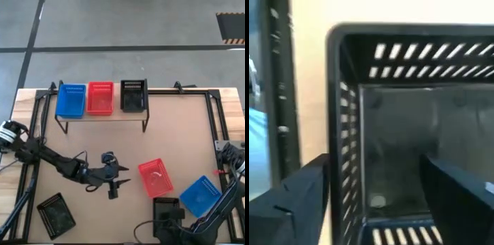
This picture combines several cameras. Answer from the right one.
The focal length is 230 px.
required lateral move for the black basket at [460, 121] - Right.
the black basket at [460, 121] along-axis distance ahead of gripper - 0.044 meters.
